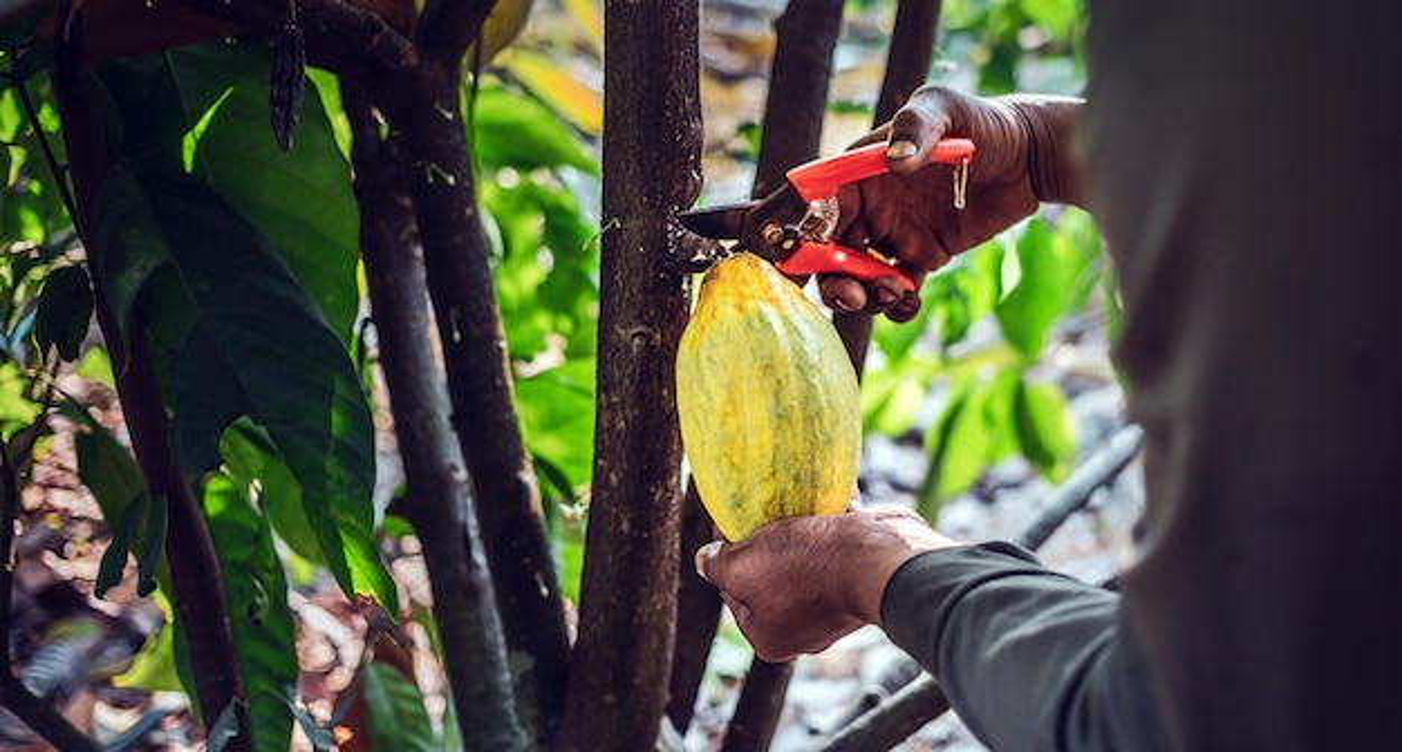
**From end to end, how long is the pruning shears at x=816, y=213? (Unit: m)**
0.18 metres

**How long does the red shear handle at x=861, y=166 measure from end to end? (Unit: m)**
0.12 metres

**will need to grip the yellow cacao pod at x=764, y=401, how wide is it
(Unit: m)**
0.11 metres

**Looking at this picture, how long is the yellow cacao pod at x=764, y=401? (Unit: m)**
0.16 metres

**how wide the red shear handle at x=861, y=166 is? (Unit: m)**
0.02 metres

